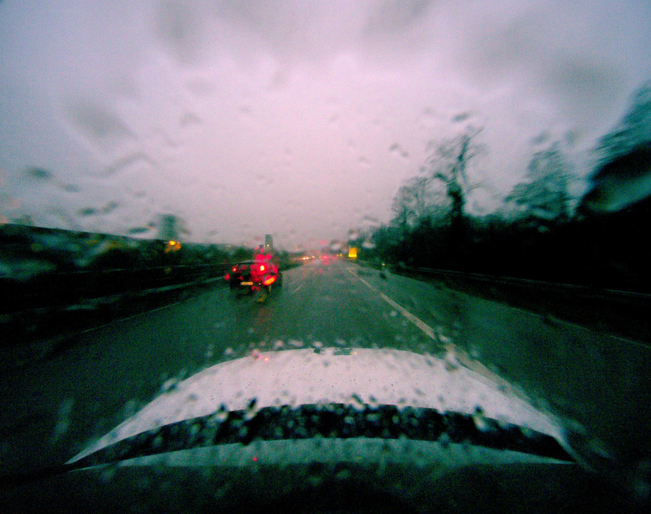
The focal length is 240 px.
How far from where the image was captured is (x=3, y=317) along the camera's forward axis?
5068mm

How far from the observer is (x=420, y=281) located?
14.8m

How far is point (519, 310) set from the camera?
7010mm

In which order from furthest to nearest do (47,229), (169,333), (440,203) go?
(47,229), (440,203), (169,333)

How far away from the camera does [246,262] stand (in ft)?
29.4

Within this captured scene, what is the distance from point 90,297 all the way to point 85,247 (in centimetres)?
2109

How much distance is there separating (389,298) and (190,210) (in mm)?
8934

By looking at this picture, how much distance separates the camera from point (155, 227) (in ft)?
32.9

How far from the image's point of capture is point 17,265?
16.4 meters

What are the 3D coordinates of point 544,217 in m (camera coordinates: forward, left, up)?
(13.63, -11.99, 2.08)

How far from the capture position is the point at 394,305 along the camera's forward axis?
7.52 metres

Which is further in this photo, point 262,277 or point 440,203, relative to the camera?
point 440,203

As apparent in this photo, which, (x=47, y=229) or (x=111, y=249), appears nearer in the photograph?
(x=111, y=249)

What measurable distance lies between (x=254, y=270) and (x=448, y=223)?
2623 cm

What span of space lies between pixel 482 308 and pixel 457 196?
80.1 ft

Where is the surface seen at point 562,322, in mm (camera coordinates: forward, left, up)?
(5742, -5480, -1549)

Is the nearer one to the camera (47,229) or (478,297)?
(478,297)

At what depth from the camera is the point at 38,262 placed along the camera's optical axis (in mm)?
17073

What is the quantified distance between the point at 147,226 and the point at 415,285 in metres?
12.3

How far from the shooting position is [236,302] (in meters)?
8.46

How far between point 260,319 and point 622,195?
5199 centimetres

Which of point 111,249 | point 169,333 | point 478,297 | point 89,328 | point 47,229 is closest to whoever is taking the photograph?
point 169,333

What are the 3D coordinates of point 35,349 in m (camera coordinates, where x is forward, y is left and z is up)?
(4.27, 5.17, -1.62)
